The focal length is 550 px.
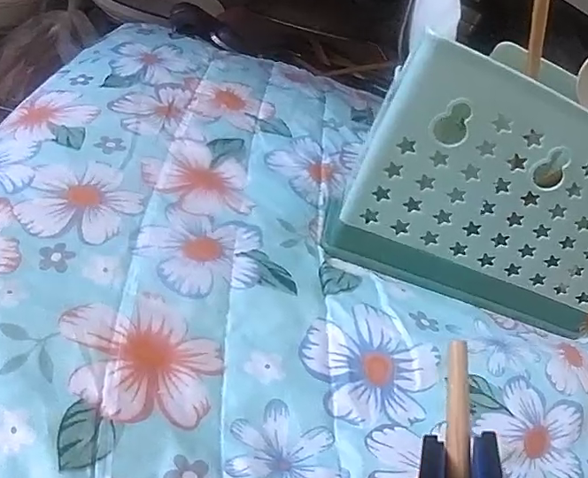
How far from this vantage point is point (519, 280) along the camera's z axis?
12.25 inches

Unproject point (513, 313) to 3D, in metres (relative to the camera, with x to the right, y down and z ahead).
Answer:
(0.137, 0.046, 0.320)

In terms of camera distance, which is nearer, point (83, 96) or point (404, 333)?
point (404, 333)

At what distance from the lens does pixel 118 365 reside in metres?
0.209

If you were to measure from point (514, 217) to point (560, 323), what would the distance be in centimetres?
9.3

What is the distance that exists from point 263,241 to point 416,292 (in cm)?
9.1

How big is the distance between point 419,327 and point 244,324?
9.2 cm

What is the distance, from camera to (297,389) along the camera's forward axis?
23.5 centimetres

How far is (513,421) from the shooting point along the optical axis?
0.790ft

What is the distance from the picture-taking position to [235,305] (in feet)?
0.840

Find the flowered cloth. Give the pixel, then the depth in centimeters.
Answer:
[139, 294], 24.0 centimeters

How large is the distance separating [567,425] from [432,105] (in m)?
0.181

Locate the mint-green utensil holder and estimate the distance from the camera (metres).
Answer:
(511,205), 0.281 metres

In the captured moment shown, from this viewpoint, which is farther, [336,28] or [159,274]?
[336,28]

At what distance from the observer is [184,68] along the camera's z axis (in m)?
0.405

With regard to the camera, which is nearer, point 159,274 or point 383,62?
point 159,274

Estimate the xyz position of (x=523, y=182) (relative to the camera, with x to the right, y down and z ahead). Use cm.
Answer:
(11.9, -3.2, 27.0)

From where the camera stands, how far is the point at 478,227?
11.61 inches

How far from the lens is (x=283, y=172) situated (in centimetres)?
35.1
